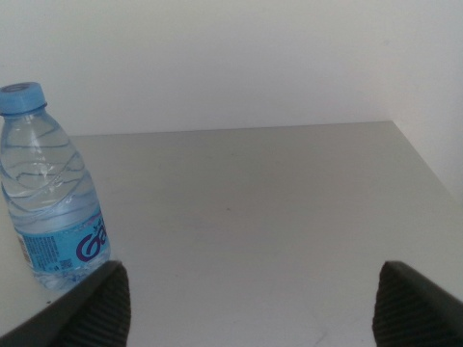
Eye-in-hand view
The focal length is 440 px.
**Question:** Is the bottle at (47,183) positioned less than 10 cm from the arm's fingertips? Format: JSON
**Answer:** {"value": false}

